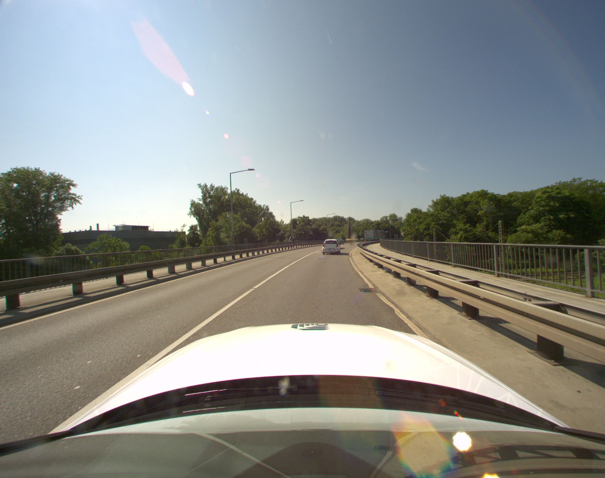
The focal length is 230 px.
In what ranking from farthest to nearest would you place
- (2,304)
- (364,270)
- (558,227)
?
1. (558,227)
2. (364,270)
3. (2,304)

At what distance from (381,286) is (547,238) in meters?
71.4

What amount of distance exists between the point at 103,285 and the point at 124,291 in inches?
50.8

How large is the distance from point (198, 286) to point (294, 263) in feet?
23.0

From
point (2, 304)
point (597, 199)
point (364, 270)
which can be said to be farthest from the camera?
point (597, 199)

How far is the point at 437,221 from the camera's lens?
239ft

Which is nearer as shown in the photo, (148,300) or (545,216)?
(148,300)

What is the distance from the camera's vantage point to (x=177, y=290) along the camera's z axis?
22.2 ft

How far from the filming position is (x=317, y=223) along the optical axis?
70539 mm

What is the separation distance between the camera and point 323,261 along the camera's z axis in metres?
15.3

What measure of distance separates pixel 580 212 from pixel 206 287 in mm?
97363

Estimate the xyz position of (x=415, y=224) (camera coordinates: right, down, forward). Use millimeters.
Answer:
(36066, -4422, 75080)

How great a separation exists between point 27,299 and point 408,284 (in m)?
9.71

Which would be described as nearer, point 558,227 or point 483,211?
point 558,227

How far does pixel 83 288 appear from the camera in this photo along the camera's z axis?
6.55m

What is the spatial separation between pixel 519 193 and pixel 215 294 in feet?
328

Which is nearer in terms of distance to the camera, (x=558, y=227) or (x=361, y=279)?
(x=361, y=279)

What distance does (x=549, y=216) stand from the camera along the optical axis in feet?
205

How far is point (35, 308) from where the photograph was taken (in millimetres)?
4975

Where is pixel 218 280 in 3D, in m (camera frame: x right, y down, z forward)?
(-3.31, 1.60, 8.53)

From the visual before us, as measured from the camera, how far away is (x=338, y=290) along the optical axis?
653 cm

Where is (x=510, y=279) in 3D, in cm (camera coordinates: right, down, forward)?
(564, 115, 626)

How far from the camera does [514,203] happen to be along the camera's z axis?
7514cm
